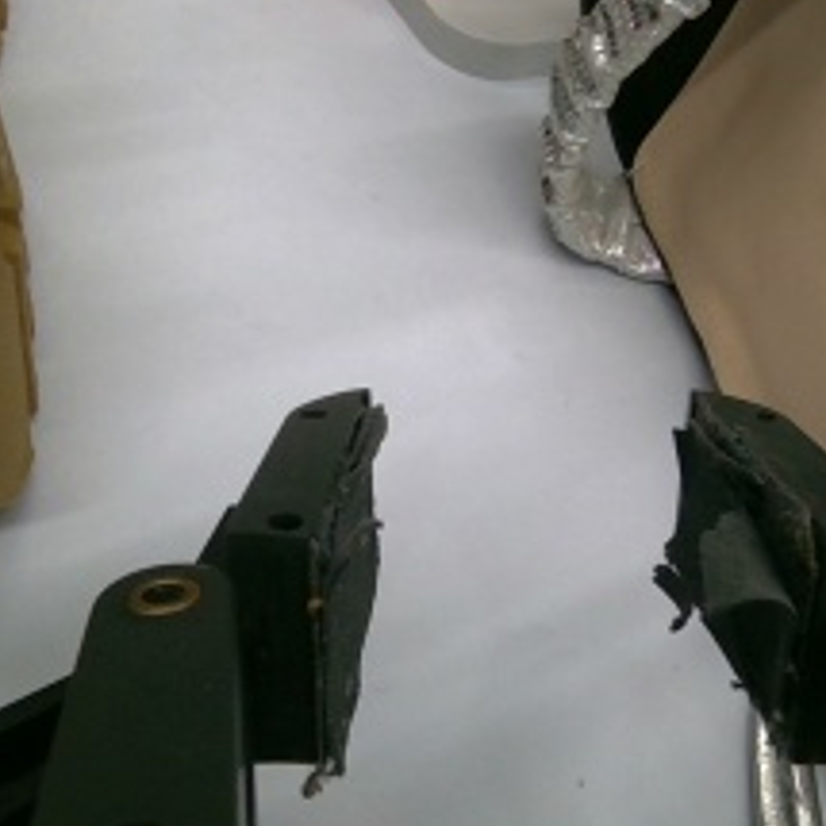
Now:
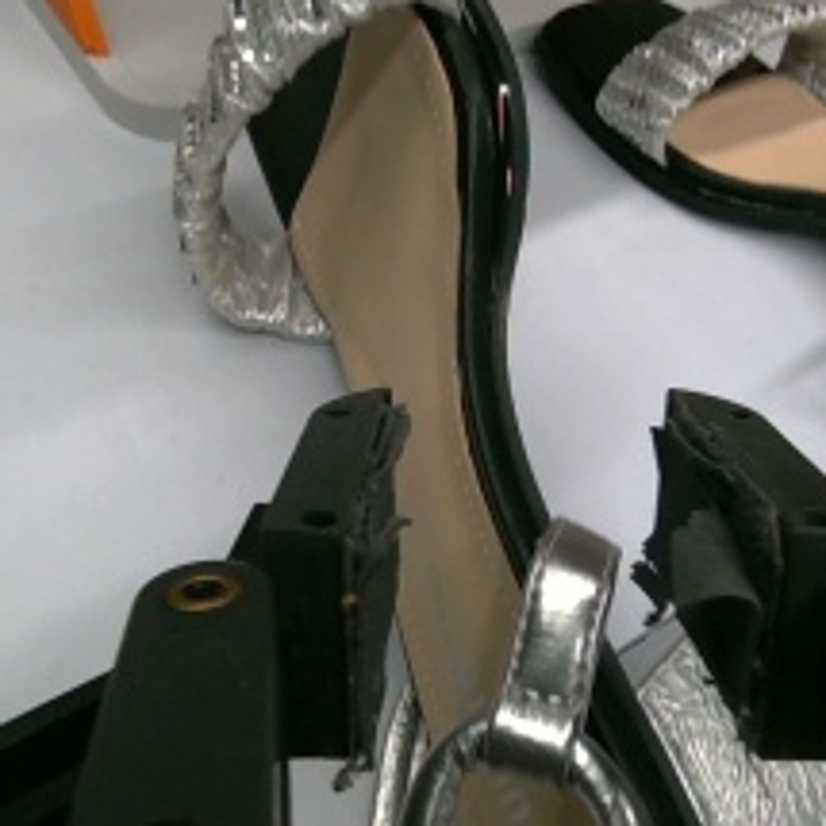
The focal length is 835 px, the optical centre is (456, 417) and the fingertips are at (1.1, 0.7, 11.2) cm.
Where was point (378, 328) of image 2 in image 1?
[746, 261]
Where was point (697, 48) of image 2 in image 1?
out of view
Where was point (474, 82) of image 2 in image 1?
out of view
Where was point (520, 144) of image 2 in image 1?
out of view
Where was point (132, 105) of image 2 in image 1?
[463, 39]
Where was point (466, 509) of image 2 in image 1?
out of view
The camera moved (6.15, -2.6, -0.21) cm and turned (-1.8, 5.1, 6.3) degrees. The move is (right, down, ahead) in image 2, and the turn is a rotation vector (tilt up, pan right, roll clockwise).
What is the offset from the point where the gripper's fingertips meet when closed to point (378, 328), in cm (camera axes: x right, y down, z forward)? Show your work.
Match in image 1: (746, 261)
Lens distortion: small
Without the rotation = (746, 261) rotated by (1.8, -5.1, -6.3) degrees = (647, 212)
Parallax in x = 647 - 378 = 269 px
Pixels from centre = 647 - 456 = 191 px
Depth = (focal length * move right - pixels from centre * move ahead) / parallax = (835 * 6.15 - 191 * (-0.21)) / 269 = (5135.25 - (-40.11)) / 269 = 5175.36 / 269 = 19.2 cm
Right of the camera = (x - centre x) * depth / focal length = (378 - 456) * 19.2 / 835 = -1.8 cm
Down from the camera = (y - centre y) * depth / focal length = (328 - 417) * 19.2 / 835 = -2.0 cm
From the fingertips = (right, down, depth) - fingertips = (-1.8, -2.0, 19.2) - (1.1, 0.7, 11.2) = (-2.9, -2.7, 8.0) cm
Between the fingers? no
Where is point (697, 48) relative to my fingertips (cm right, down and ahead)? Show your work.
Match in image 1: out of view, so can't triangulate
Depth: about 26.7 cm
Right of the camera = (x - centre x) * depth / focal length = (697 - 456) * 26.7 / 835 = 7.7 cm
Down from the camera = (y - centre y) * depth / focal length = (48 - 417) * 26.7 / 835 = -11.8 cm
From the fingertips = (right, down, depth) - fingertips = (7.7, -11.8, 26.7) - (1.1, 0.7, 11.2) = (6.6, -12.5, 15.5) cm
Between the fingers? no
